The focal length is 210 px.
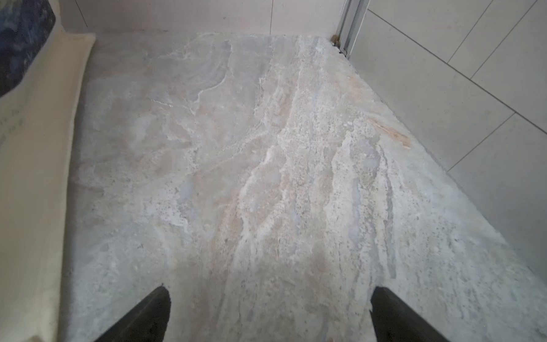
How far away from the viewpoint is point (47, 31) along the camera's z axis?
195 millimetres

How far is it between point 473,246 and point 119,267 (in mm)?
258

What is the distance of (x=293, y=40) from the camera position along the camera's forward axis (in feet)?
1.235

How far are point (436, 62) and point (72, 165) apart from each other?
423mm

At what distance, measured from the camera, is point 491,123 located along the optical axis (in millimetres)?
233

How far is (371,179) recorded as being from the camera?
195mm

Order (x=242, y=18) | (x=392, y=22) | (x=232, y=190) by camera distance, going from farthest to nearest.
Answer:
(x=242, y=18)
(x=392, y=22)
(x=232, y=190)

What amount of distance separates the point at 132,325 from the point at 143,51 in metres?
0.334

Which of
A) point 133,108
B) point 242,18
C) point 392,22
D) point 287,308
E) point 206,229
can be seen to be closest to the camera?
point 287,308

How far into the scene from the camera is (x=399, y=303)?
80 millimetres

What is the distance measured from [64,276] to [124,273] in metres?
0.033

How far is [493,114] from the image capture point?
0.230 metres

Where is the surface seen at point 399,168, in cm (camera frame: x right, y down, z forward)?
(12.6, -0.2, 20.9)

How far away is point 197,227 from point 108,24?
397 millimetres

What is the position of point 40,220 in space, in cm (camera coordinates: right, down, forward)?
(-14.9, 3.0, 12.9)

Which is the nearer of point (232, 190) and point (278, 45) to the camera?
point (232, 190)

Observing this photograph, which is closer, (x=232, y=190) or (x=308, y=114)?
(x=232, y=190)

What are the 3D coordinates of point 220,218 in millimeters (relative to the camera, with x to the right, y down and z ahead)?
(-40, 34, 152)

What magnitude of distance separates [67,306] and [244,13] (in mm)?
434

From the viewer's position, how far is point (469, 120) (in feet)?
0.831

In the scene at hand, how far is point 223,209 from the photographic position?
15.7cm

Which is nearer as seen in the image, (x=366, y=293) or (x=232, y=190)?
(x=366, y=293)

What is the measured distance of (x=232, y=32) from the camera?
39.8 centimetres
